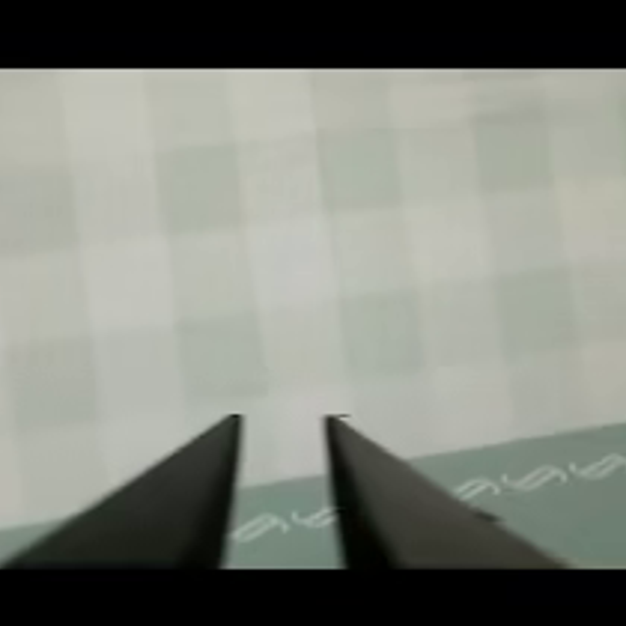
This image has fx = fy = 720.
What is the true 3D distance from pixel 490,242 to pixel 409,260?
about 4.1 centimeters
Estimate depth: pixel 532,162.
about 35.9 centimeters
In this picture, how far from the camera is pixel 248,424?
about 33.2 centimeters
How far does the camera sit from pixel 281,296?
about 33.8 centimeters
